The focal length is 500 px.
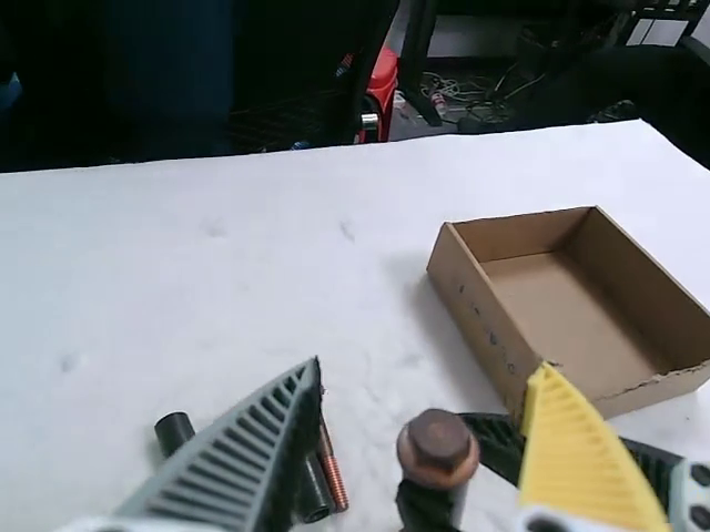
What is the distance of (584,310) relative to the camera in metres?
0.471

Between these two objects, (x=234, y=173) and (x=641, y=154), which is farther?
(x=641, y=154)

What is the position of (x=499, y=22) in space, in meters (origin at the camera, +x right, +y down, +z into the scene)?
(0.712, -1.226, 2.494)

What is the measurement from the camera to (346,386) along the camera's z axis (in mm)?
365

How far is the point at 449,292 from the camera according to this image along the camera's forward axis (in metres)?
0.431

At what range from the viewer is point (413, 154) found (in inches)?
24.19

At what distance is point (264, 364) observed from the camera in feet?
1.198

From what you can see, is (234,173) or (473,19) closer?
(234,173)

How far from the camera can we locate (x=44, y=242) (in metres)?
0.425

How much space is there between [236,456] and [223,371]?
276 millimetres

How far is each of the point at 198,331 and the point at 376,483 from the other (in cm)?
17.1

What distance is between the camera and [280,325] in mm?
393

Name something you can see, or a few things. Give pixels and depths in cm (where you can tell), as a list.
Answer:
- short black sleeve [172,429]: 29.9 cm
- threaded bolt [331,473]

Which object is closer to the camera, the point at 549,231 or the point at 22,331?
the point at 22,331

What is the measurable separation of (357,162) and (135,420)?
36.5cm

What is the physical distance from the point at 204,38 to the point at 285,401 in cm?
63.1

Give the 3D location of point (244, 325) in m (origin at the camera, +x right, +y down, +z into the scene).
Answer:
(-0.087, 0.043, 0.389)

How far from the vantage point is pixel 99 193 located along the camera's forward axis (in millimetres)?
481
